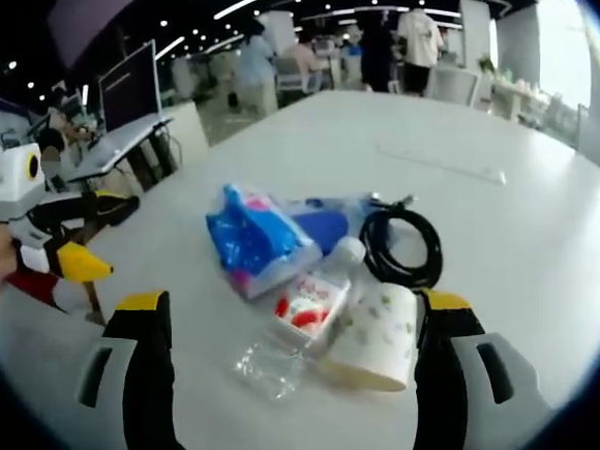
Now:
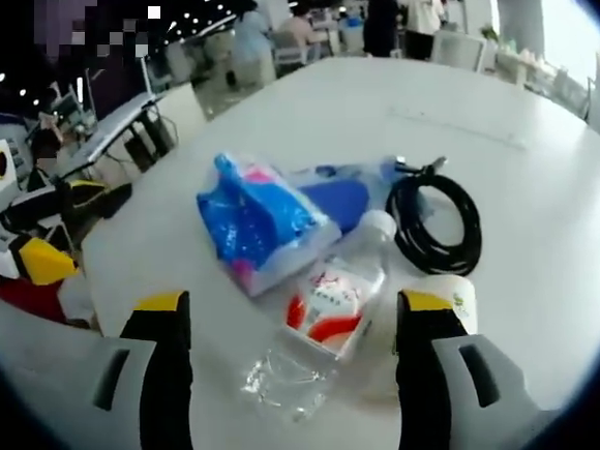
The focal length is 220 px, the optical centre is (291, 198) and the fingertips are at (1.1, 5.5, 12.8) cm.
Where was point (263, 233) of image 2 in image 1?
[260, 250]
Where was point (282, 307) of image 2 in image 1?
[272, 307]
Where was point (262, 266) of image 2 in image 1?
[258, 275]
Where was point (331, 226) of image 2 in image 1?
[314, 247]
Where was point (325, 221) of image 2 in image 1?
[309, 244]
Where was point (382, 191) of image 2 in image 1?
[359, 221]
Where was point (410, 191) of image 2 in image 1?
[381, 223]
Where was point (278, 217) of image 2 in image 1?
[273, 238]
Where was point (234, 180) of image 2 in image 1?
[239, 206]
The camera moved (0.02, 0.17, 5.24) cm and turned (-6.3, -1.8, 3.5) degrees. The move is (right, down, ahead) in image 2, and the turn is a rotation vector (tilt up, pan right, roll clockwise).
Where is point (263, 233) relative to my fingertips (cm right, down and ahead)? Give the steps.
Match in image 1: (260, 250)
Lens distortion: small
Without the rotation = (260, 250) rotated by (6.3, 1.8, -3.5) degrees = (270, 226)
Disparity in x = 270 - 263 = 7 px, too small to triangulate
Depth ~ 17.7 cm
Right of the camera = (x - centre x) * depth / focal length = (263 - 291) * 17.7 / 220 = -2.3 cm
Down from the camera = (y - centre y) * depth / focal length = (233 - 198) * 17.7 / 220 = 2.8 cm
From the fingertips = (right, down, depth) - fingertips = (-2.3, 2.8, 17.7) - (1.1, 5.5, 12.8) = (-3.4, -2.7, 4.9) cm
Between the fingers? no
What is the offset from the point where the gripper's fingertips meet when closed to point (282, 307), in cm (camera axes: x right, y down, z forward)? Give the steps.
Match in image 1: (272, 307)
Lens distortion: too large to triangulate
Depth ~ 16.7 cm
Right of the camera ~ -0.7 cm
Down from the camera ~ 9.1 cm
From the fingertips = (right, down, depth) - fingertips = (-0.7, 9.1, 16.7) - (1.1, 5.5, 12.8) = (-1.8, 3.6, 3.9) cm
Between the fingers? no
